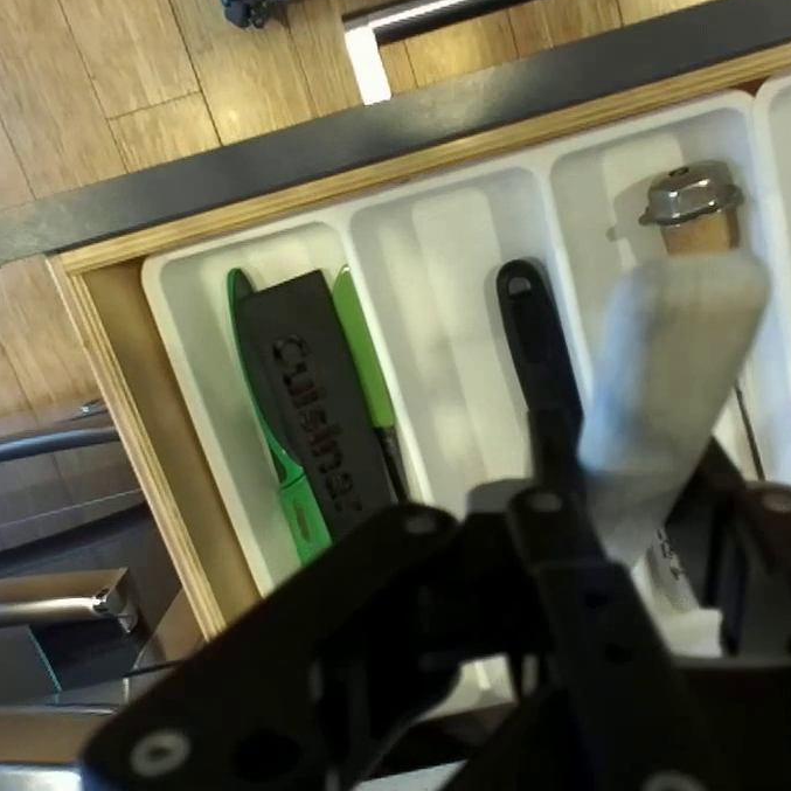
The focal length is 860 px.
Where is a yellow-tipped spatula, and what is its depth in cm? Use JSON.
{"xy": [672, 381], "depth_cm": 13.1}
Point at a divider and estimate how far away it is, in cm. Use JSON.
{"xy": [566, 249], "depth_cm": 42.4}
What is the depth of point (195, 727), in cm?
8.4
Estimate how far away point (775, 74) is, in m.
0.361
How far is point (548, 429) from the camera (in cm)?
15.6
